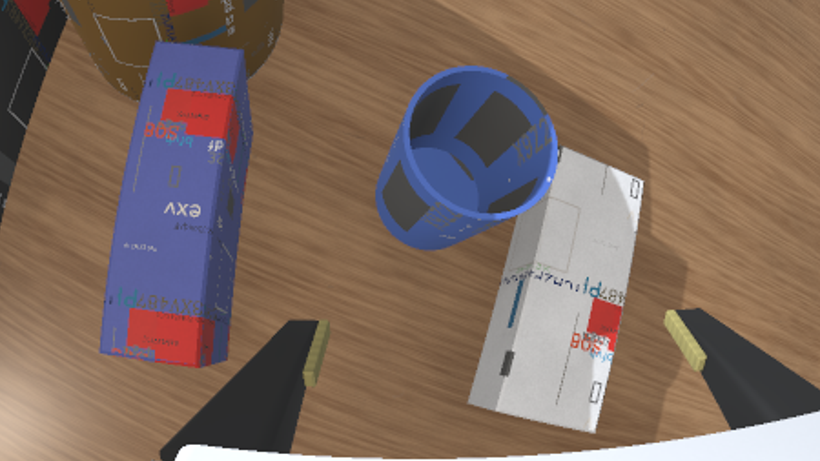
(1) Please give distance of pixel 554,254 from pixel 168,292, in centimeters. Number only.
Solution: 11
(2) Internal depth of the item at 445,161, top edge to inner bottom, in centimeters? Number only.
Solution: 5
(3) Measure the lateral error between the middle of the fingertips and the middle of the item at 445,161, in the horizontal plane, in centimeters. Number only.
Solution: 5
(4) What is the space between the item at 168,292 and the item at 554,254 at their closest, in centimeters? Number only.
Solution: 8
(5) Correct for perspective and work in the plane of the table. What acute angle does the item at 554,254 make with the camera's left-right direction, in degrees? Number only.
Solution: 73
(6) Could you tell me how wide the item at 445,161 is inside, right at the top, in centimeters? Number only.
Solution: 4
